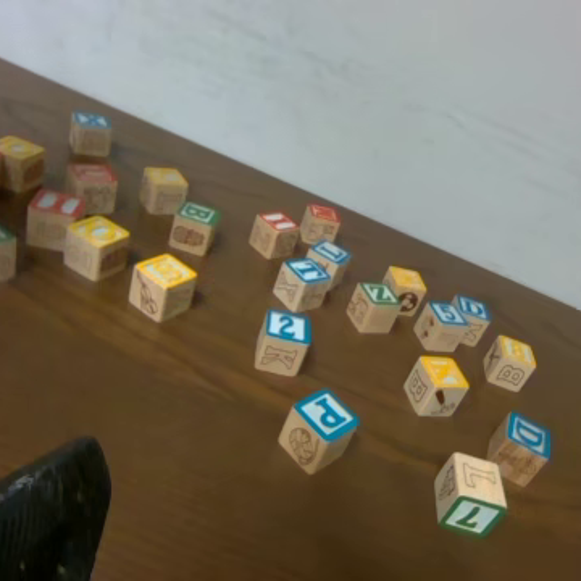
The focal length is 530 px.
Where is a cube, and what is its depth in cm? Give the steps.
Pixel: (321, 425)
Edge pixels: (292, 455), (343, 404)
Apparent size = sqrt((343 - 292)^2 + (455 - 404)^2) = 72 px
True size ≈ 4.1 cm
Depth = focal length * true size / apparent size = 530 * 4.1 / 72 = 30.2 cm
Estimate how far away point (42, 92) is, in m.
0.578
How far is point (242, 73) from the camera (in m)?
0.577
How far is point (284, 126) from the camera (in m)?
0.595
